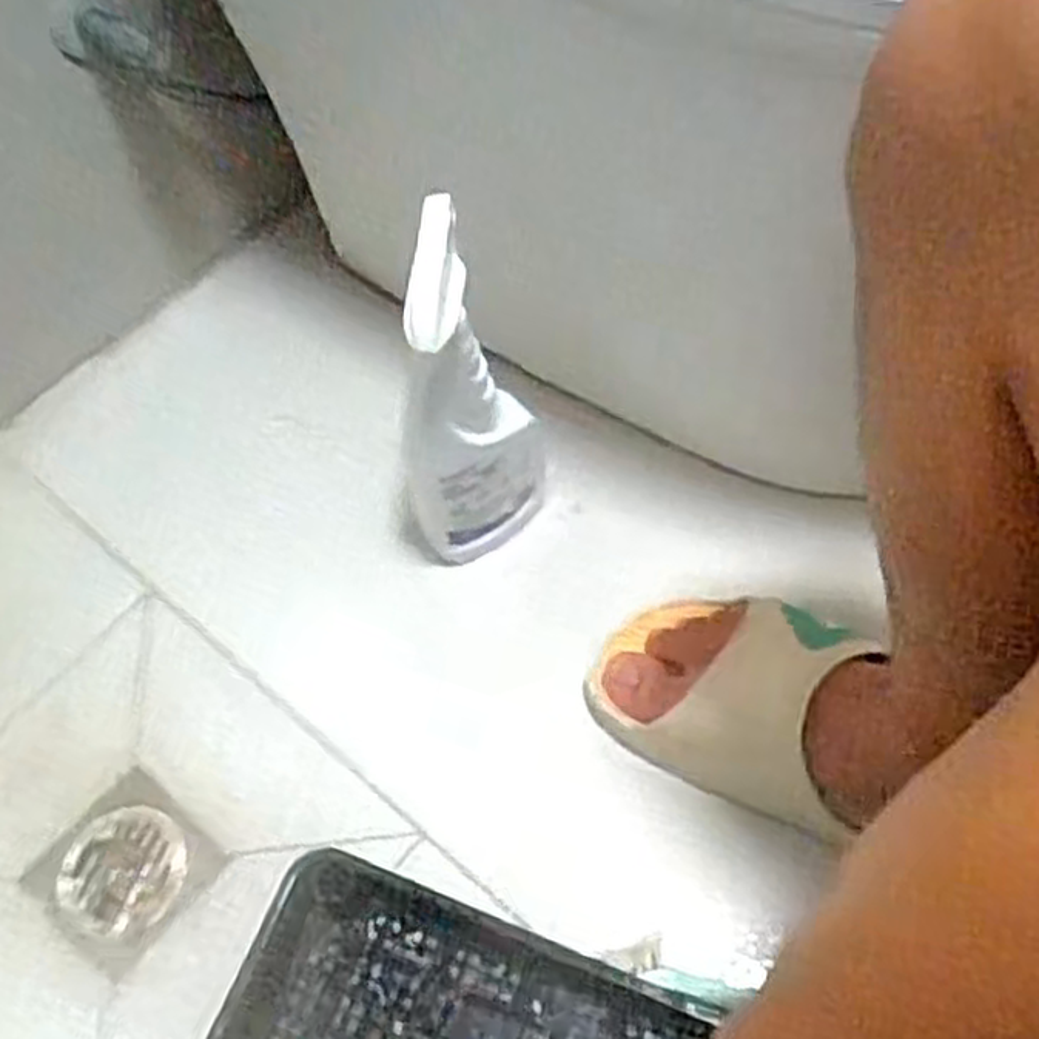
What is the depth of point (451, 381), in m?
0.656
